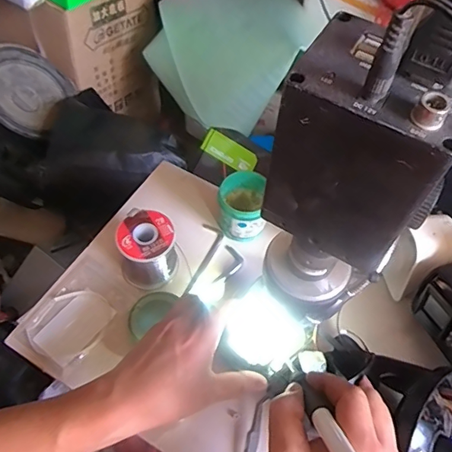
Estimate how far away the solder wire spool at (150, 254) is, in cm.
51.0
